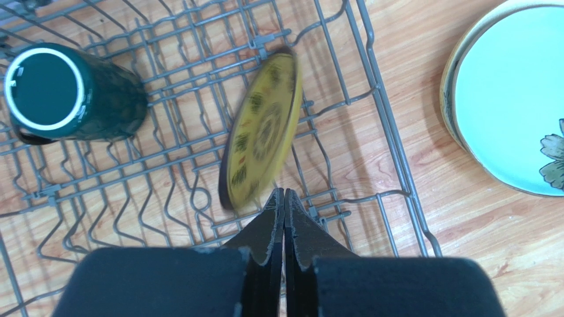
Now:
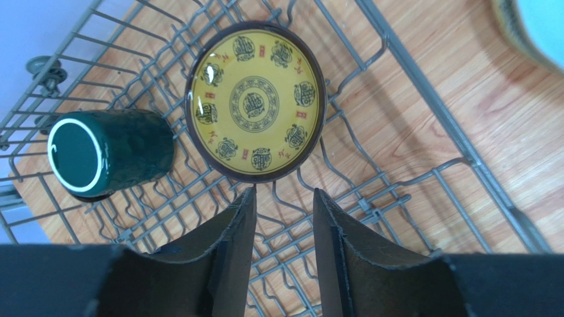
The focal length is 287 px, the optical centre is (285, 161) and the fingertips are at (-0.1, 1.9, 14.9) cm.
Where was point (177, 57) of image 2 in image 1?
[177, 32]
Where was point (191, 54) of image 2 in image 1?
[193, 35]
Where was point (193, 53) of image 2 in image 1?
[195, 35]
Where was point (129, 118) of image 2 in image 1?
[114, 72]
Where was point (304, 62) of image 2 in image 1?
[298, 84]
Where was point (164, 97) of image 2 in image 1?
[150, 63]
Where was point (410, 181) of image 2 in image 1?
[355, 200]
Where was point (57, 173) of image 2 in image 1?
[10, 98]
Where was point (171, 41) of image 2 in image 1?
[176, 15]
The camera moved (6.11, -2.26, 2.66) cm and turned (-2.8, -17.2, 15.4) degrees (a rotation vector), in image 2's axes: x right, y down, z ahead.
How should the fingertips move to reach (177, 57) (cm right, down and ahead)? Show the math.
Same point in image 1: (177, 32)
Lens distortion: small
Without the rotation = (177, 32) rotated by (2.8, 17.2, -15.4) degrees = (236, 46)
Disparity in x = 236 - 177 = 59 px
Pixels from centre = 236 - 285 = -49 px
Depth = (focal length × move right - pixels from centre × move ahead) / disparity = (287 × 6.11 - (-49) × 2.66) / 59 = (1753.57 - (-130.34)) / 59 = 1883.91 / 59 = 31.9 cm
Right of the camera = (x - centre x) × depth / focal length = (177 - 285) × 31.9 / 287 = -12.0 cm
Down from the camera = (y - centre y) × depth / focal length = (57 - 161) × 31.9 / 287 = -11.6 cm
From the fingertips = (right, down, depth) - fingertips = (-12.0, -11.6, 31.9) - (-0.1, 1.9, 14.9) = (-11.9, -13.5, 17.0) cm
Is that point where the fingertips would close? no
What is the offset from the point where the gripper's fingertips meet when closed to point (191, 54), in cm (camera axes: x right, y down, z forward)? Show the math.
Same point in image 1: (193, 35)
Lens distortion: small
Without the rotation = (193, 35) rotated by (2.8, 17.2, -15.4) degrees = (250, 43)
Disparity in x = 250 - 191 = 59 px
Pixels from centre = 250 - 285 = -35 px
Depth = (focal length × move right - pixels from centre × move ahead) / disparity = (287 × 6.11 - (-35) × 2.66) / 59 = (1753.57 - (-93.1)) / 59 = 1846.67 / 59 = 31.3 cm
Right of the camera = (x - centre x) × depth / focal length = (191 - 285) × 31.3 / 287 = -10.3 cm
Down from the camera = (y - centre y) × depth / focal length = (54 - 161) × 31.3 / 287 = -11.7 cm
From the fingertips = (right, down, depth) - fingertips = (-10.3, -11.7, 31.3) - (-0.1, 1.9, 14.9) = (-10.2, -13.6, 16.4) cm
Is that point where the fingertips would close? no
